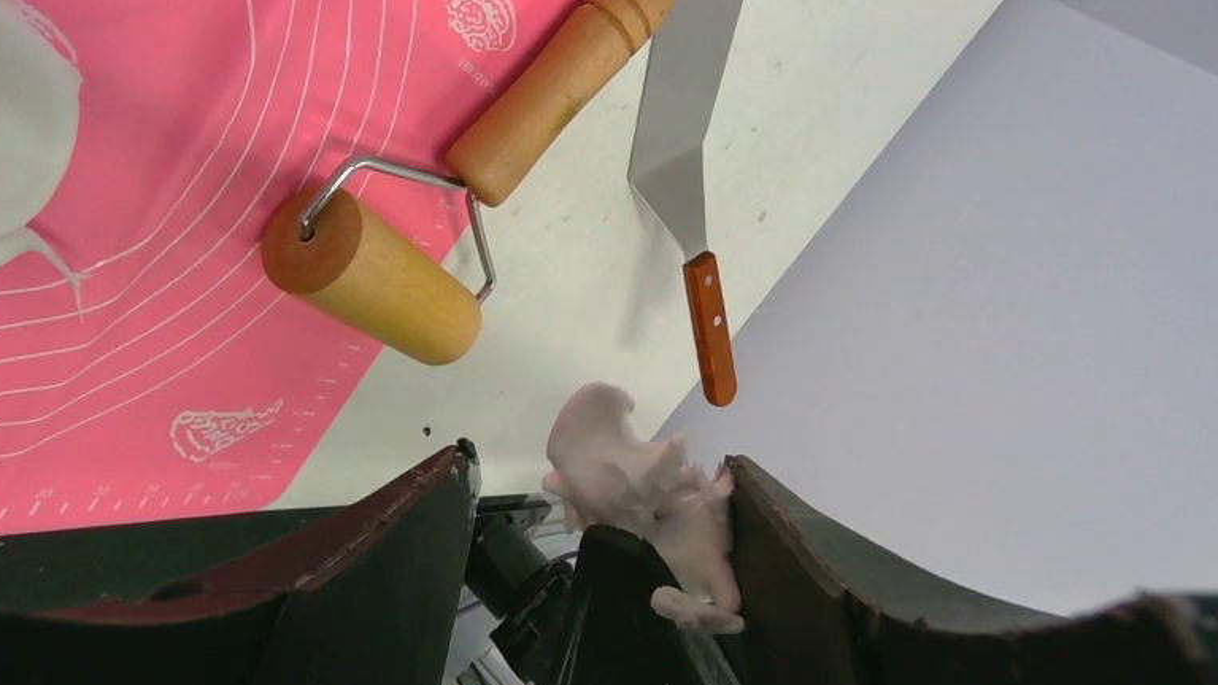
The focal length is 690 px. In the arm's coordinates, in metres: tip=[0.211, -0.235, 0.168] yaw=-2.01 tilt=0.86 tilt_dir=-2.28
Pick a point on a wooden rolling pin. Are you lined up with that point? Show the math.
Wooden rolling pin: at (551, 100)
Where the gripper would land if lowered straight down: (596, 464)
Gap right in the picture ≈ 0.110 m (measured in the arm's xy plane; from this camera angle, the point appears left of the landing spot)
Gap up in the picture ≈ -0.046 m (measured in the arm's xy plane; from this camera angle, the point appears above the landing spot)
Picture right, in the arm's axes = (cos(yaw), sin(yaw)) = (cos(-2.01), sin(-2.01)) = (-0.425, -0.905)
Picture up, in the arm's axes = (-sin(yaw), cos(yaw)) = (0.905, -0.425)
Move = gap right * picture right + gap up * picture up = 0.110 * (-0.425, -0.905) + (-0.046) * (0.905, -0.425) = (-0.088, -0.080) m
Target = tip + move = (0.211, -0.235) + (-0.088, -0.080) = (0.123, -0.315) m
Length of the move = sqrt((-0.088)^2 + (-0.080)^2) = 0.119 m
Lined up (within 0.02 m)? 0.119 >= 0.02, so no
